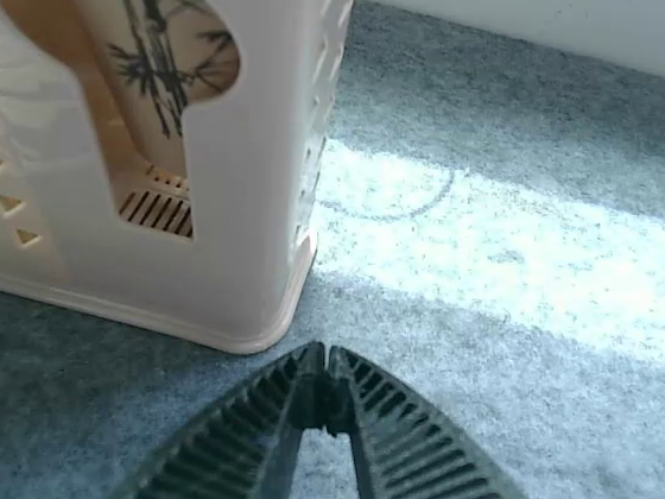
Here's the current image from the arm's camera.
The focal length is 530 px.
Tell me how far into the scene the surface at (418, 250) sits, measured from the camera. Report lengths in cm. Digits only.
23.5
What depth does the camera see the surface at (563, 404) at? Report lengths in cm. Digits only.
19.6
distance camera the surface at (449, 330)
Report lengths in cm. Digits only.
21.0
